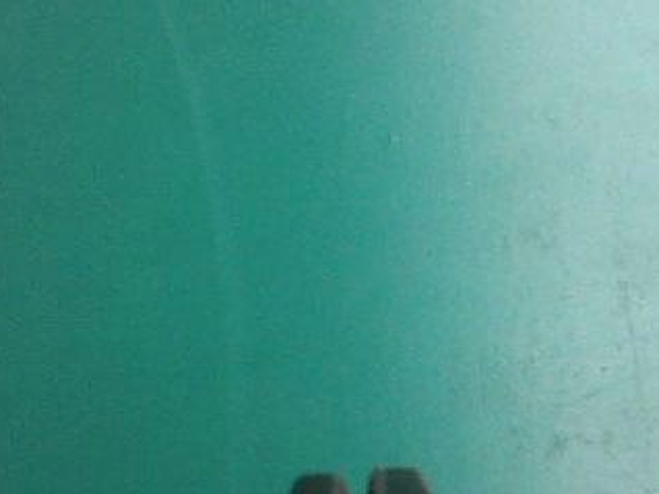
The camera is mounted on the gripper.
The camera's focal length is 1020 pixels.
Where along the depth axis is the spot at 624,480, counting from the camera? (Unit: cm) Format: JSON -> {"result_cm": 35.5}
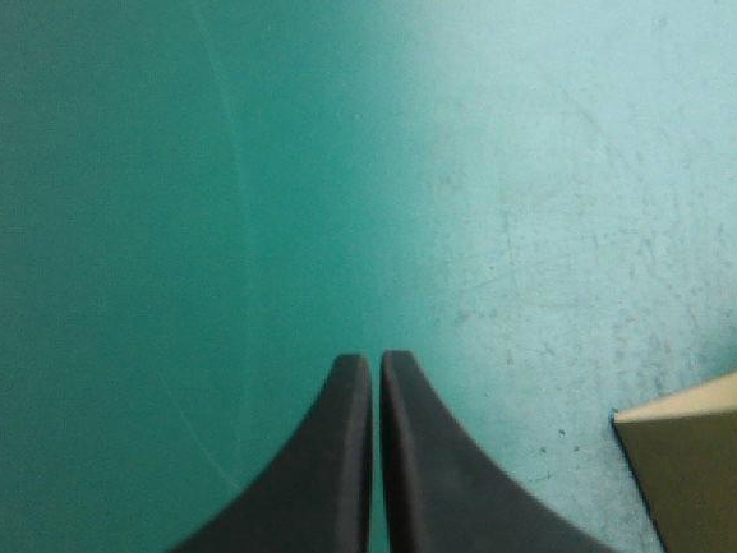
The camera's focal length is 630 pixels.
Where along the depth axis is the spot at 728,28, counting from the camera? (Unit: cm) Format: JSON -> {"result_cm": 36.6}
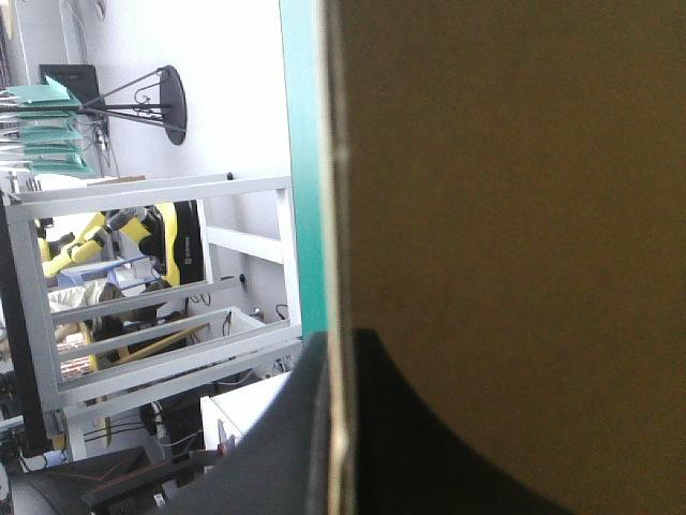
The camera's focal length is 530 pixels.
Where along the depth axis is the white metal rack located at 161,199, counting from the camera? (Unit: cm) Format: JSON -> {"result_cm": 169.1}
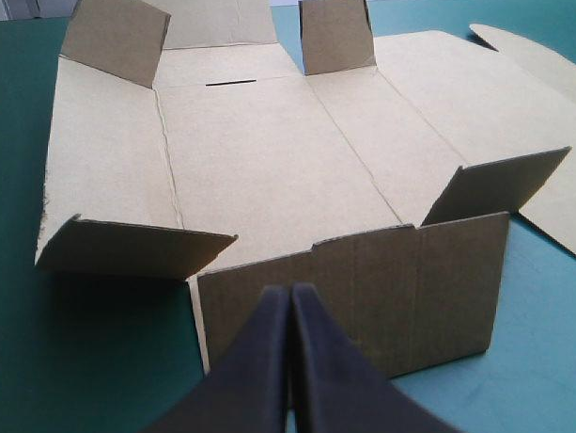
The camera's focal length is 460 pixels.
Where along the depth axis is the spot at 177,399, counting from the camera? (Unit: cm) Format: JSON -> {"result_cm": 27.3}
